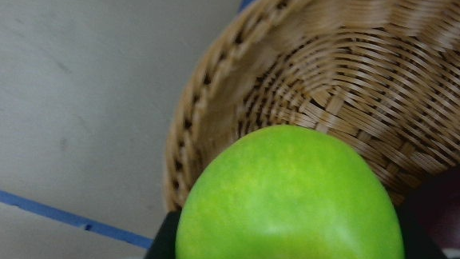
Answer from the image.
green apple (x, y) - (289, 209)
